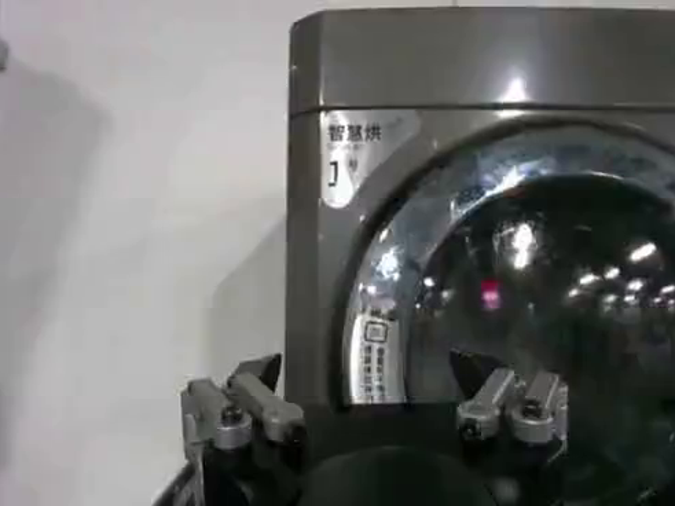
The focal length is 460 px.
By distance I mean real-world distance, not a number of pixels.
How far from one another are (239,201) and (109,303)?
0.486 meters

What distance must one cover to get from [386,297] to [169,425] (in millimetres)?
1039

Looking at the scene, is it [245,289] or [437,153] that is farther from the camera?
[245,289]

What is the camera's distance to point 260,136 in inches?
54.71

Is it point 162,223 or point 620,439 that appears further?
point 162,223

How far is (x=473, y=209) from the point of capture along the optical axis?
538mm

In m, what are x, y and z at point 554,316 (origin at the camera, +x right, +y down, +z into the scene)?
(0.286, 0.084, 0.587)

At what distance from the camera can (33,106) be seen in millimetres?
1429

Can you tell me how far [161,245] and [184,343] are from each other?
0.975 ft

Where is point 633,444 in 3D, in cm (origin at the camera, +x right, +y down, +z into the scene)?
(38.1, 24.7, 56.7)

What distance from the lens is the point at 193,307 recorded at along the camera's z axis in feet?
4.388

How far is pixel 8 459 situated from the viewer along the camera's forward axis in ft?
4.291

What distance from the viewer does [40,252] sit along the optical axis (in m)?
1.376

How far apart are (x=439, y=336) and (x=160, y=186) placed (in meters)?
1.102

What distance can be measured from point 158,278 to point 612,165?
119.6 centimetres

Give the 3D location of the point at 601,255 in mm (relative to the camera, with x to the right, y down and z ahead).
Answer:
(348, 3, 585)

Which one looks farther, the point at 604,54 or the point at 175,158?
the point at 175,158

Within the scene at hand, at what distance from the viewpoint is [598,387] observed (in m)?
0.578

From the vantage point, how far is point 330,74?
1.878ft

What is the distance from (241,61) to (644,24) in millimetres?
1131

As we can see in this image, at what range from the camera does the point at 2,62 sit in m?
1.441
